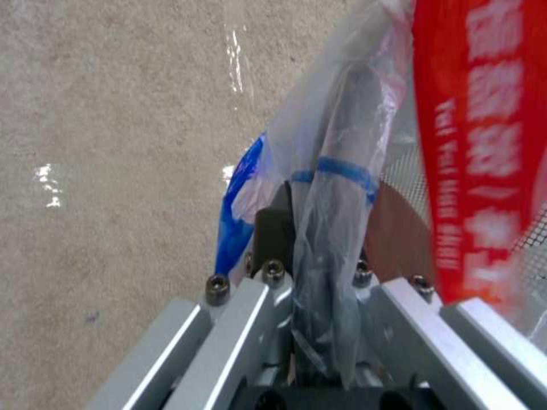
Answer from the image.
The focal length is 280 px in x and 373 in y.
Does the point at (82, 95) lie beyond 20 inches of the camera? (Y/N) N
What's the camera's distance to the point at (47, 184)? 13.2 inches
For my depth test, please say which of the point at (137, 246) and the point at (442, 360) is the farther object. The point at (137, 246)
